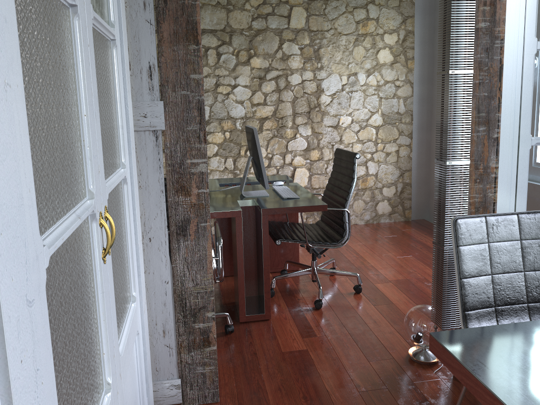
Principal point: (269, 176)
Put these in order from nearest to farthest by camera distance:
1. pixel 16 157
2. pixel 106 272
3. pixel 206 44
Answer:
1. pixel 16 157
2. pixel 106 272
3. pixel 206 44

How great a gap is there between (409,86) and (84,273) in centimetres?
474

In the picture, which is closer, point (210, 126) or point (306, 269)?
point (306, 269)

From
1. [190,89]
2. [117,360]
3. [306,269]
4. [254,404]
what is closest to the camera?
[117,360]

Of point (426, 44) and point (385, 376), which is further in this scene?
point (426, 44)

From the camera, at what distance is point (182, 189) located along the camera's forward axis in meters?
2.01

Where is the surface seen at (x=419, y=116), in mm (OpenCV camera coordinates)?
(1671, -672, 5218)

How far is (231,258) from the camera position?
12.3 feet

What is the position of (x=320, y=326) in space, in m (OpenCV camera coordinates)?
(0.32, 0.93, 2.89)

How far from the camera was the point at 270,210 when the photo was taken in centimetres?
289

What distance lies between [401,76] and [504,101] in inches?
122

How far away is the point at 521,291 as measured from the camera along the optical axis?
5.98 ft

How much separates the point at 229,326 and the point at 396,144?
316cm

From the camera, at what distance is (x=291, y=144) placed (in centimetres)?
499

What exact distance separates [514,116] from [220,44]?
3.25 m

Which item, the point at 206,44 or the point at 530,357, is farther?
the point at 206,44

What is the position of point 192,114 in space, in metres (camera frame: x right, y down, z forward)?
(-0.33, -0.26, 1.97)

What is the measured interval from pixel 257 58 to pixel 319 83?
0.72 meters

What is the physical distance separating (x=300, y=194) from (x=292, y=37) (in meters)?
2.21

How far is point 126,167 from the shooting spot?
59.3 inches

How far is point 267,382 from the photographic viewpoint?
91.8 inches

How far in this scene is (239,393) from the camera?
2.24 m

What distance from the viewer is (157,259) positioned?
2040 mm
